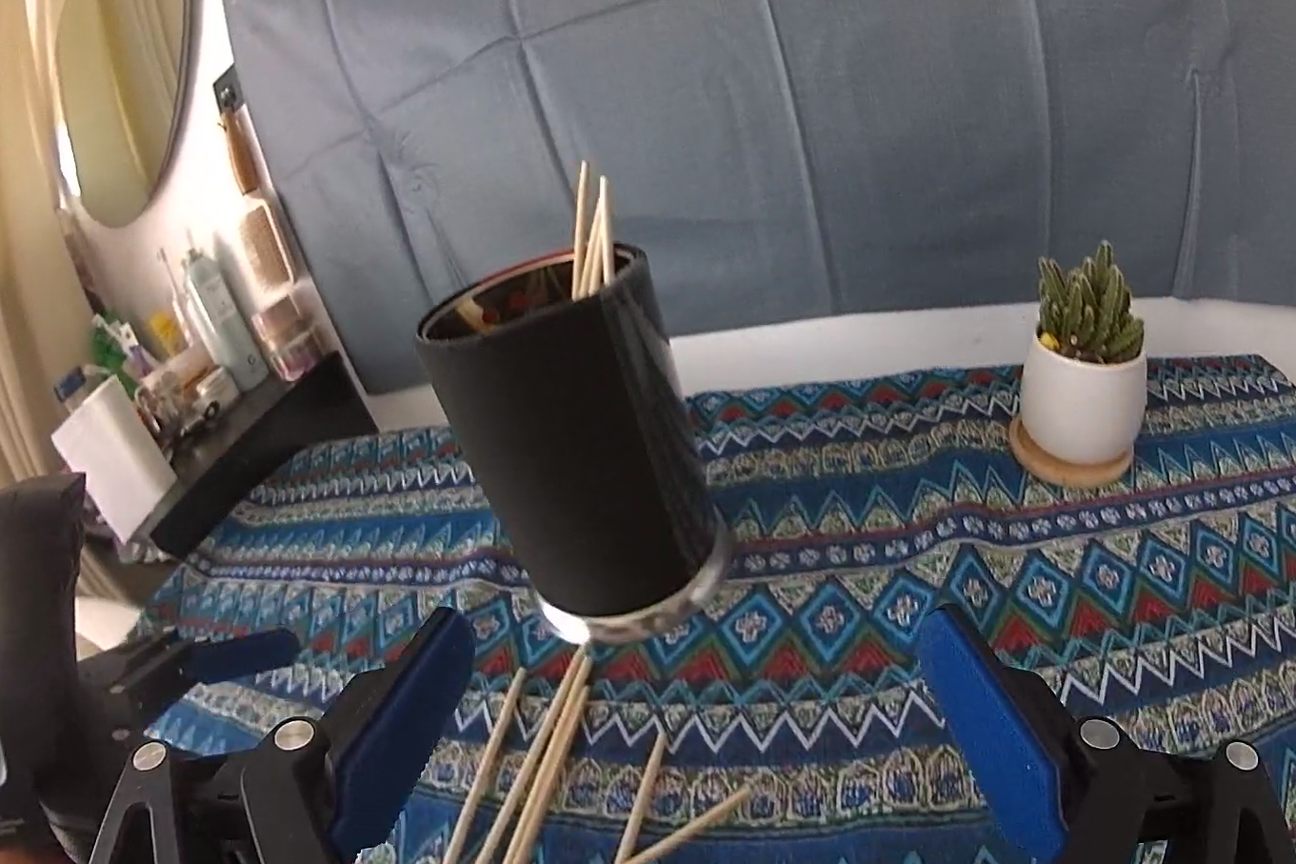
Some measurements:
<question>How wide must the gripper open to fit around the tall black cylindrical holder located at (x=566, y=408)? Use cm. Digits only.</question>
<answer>9.6</answer>
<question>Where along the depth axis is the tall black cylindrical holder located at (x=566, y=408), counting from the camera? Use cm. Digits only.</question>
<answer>21.5</answer>
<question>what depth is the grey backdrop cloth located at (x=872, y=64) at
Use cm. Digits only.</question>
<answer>35.9</answer>
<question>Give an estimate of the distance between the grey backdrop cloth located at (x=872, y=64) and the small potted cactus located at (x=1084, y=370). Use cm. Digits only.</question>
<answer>28.3</answer>
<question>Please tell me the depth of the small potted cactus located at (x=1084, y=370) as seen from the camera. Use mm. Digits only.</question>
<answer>246</answer>
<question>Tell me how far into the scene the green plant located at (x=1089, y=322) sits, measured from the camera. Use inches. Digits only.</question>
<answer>9.8</answer>
